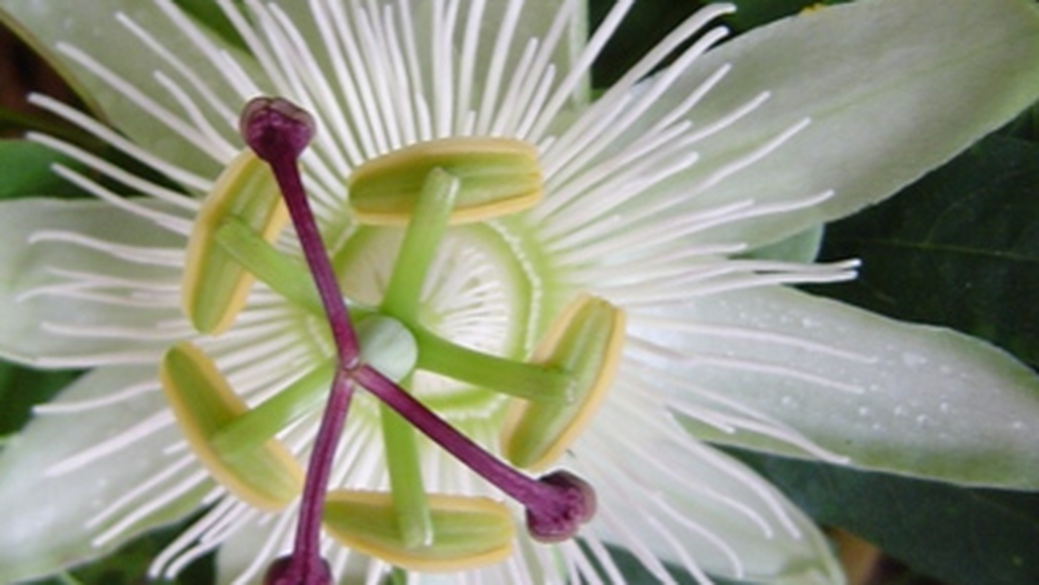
camera depth of the purple stigma at x=531, y=494	0.161 meters
Euclidean distance the white petal at x=891, y=391 to the purple stigma at x=531, y=494	0.029 meters
depth reading for the white petal at x=891, y=391	0.169 meters
